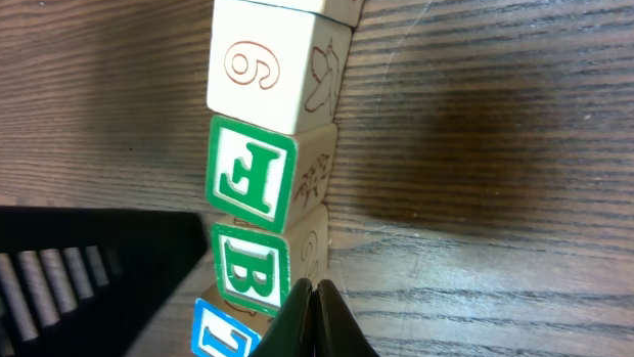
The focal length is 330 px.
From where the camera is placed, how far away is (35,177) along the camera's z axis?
0.208 m

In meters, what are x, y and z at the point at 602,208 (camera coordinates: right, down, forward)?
(0.076, 0.008, 0.088)

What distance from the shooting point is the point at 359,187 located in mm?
117

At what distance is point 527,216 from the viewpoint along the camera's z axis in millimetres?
97

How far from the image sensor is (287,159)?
90mm

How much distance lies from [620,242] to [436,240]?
0.154 ft

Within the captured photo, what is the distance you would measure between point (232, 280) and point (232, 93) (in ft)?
0.200

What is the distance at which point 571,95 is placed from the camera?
0.085 meters

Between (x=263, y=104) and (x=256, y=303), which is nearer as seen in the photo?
(x=263, y=104)

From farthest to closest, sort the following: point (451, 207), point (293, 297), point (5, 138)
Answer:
1. point (5, 138)
2. point (451, 207)
3. point (293, 297)

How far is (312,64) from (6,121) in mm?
227

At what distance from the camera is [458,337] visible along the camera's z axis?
11.6cm

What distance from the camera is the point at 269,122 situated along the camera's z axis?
0.292 feet

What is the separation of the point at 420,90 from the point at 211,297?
0.336 ft

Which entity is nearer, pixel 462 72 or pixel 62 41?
pixel 462 72

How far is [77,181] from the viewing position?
0.189 m

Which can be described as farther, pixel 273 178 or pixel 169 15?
pixel 169 15

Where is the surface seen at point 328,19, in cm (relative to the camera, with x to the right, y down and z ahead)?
(0.3, -4.1, 8.4)

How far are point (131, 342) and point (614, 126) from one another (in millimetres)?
143

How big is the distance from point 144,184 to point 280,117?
110mm

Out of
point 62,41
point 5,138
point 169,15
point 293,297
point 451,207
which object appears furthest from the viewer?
point 5,138

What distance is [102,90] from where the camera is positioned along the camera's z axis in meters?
0.159

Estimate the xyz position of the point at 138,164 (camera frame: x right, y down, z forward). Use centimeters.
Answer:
(-8.8, -0.7, 16.2)
